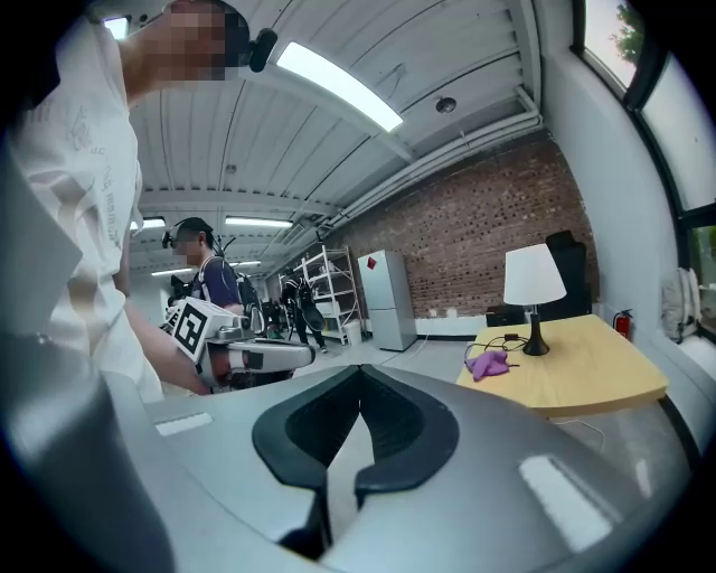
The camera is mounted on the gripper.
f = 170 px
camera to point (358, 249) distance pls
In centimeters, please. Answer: 345.5 centimeters
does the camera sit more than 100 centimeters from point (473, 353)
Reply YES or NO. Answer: NO
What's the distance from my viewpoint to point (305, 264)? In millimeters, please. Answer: 3733 millimeters
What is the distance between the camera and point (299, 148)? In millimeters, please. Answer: 1692 millimeters
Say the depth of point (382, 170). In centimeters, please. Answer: 248.8 centimeters
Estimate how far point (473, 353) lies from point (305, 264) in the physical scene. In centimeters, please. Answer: 365.0 centimeters
